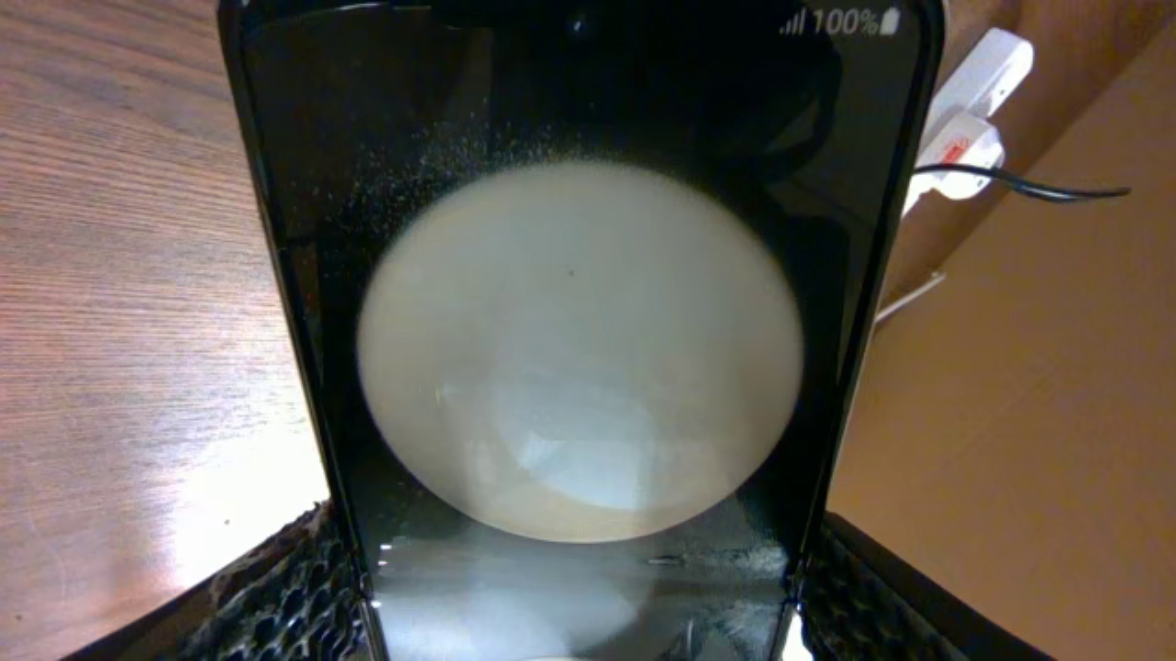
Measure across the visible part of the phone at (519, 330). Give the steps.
Real size ≈ 7.5 cm
Endpoints: (291, 330), (870, 330)
Size in pixels = 870 - 291 = 579 px
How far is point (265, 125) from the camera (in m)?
0.066
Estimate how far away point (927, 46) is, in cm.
6.3
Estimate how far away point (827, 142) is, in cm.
6.7
